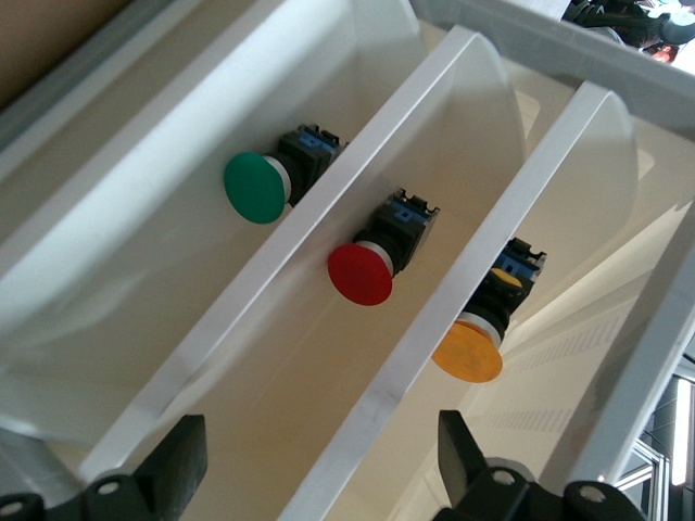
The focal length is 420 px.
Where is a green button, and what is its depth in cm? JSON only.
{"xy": [257, 187], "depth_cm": 21.4}
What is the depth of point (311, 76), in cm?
22.6
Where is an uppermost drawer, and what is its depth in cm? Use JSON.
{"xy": [554, 369], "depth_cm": 21.1}
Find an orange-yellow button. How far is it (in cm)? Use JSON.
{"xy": [469, 347], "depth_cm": 20.4}
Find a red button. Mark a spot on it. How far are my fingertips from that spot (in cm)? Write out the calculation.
Where the fingertips would meet: pixel (324, 424), depth ≈ 16.4 cm
Red button: pixel (361, 274), depth ≈ 22.5 cm
Forward = object depth - fingertip depth = 22.5 - 16.4 = 6.1 cm
Right of the fingertips ≈ 1.6 cm
Down from the fingertips ≈ -5.8 cm
Total distance = √(forward² + right² + down²) = √(6.1² + 1.6² + (-5.8)²) = 8.6 cm
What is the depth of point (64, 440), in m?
0.164
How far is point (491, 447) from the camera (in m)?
0.222
